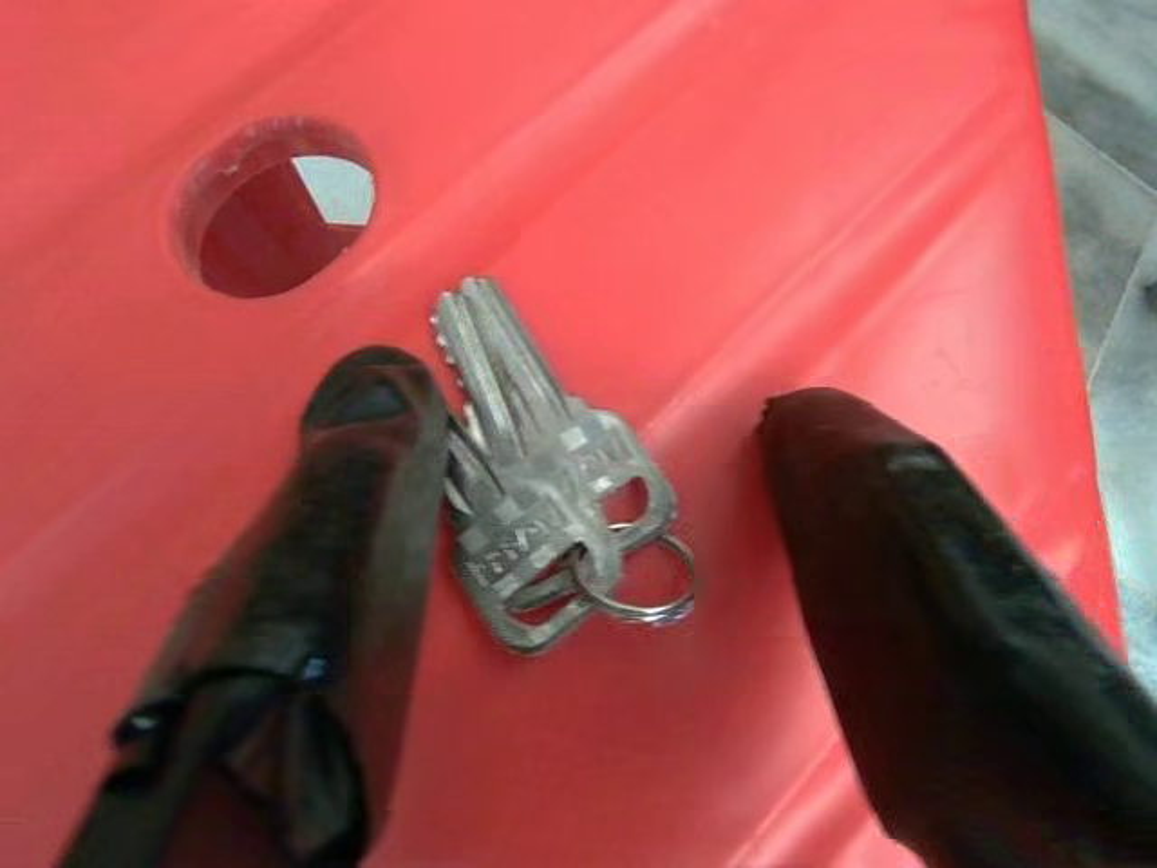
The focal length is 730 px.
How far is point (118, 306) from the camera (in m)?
0.106
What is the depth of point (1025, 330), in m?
0.112
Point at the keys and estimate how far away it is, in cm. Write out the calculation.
Pixel: (545, 490)
Edge pixels: (513, 306), (587, 616)
Apparent size = sqrt((587 - 513)^2 + (616 - 306)^2) = 319 px
Physical size: about 4.5 cm
Depth = focal length * physical size / apparent size = 730 * 4.5 / 319 = 10.3 cm
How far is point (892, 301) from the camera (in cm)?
11.1
